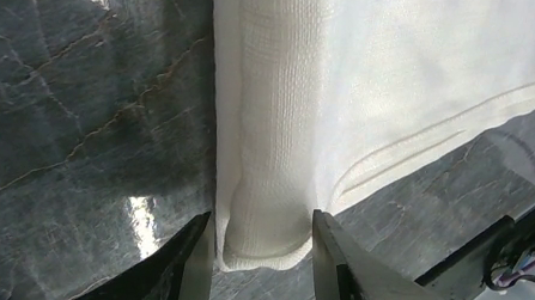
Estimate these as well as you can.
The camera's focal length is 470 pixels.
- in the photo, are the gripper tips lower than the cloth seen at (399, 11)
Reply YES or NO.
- YES
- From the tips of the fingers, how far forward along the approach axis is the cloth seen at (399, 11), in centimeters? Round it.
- roughly 6 centimeters
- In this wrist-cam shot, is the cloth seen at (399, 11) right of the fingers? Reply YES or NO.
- YES
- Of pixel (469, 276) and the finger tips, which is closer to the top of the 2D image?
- the finger tips
